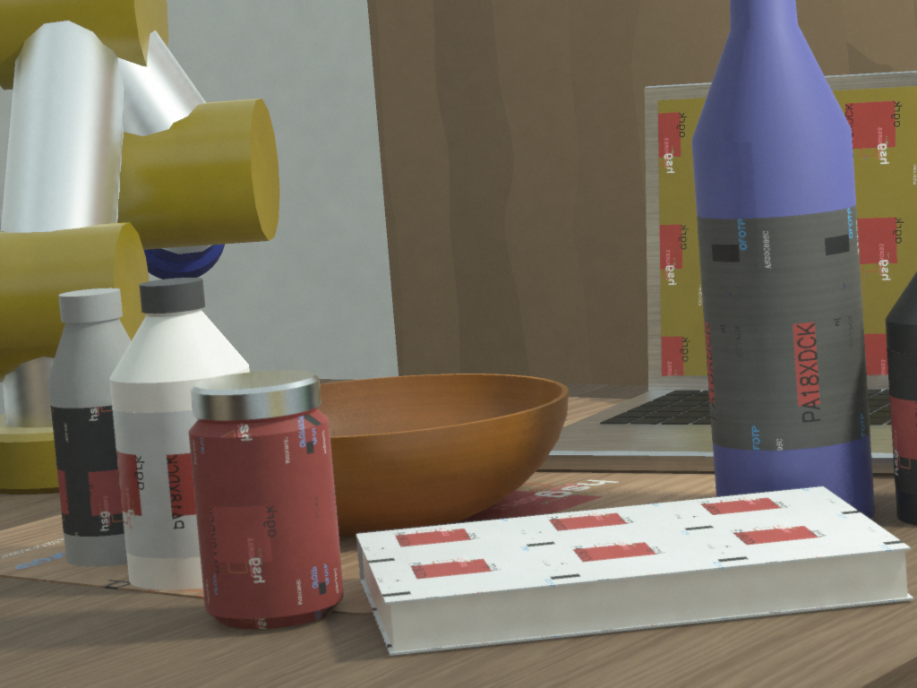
A straight line from the spot at pixel (830, 474) to the jar at (265, 499) would be 0.3 m long.
The bottle at (89, 426) is at a depth of 1.4 m.
The nearer to the camera, of the spot at pixel (672, 236) and the book at (626, 569), is the book at (626, 569).
Between the bottle at (89, 426) and the spot at pixel (672, 236), the distance is 0.5 m.
Going straight from the bowl at (436, 457) to the book at (626, 569) covers 0.2 m.
Looking through the camera, the bowl at (436, 457) is about 1.4 m away.
